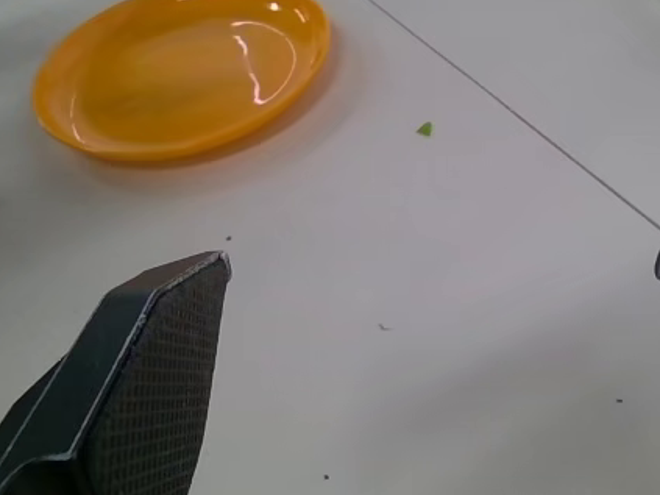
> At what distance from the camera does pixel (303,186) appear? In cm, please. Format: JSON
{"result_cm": 33.6}
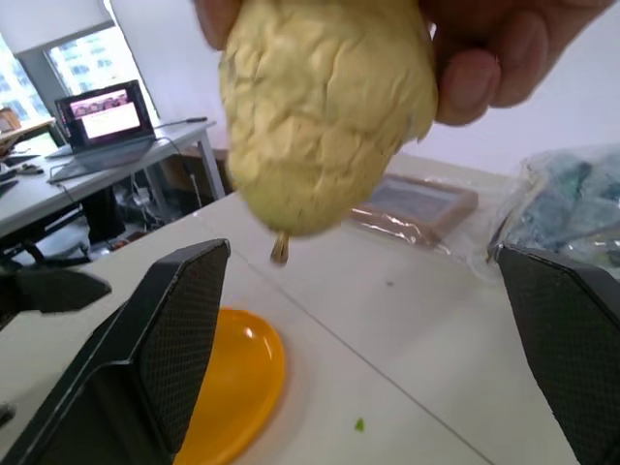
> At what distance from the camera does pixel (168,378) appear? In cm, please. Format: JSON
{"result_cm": 6.6}
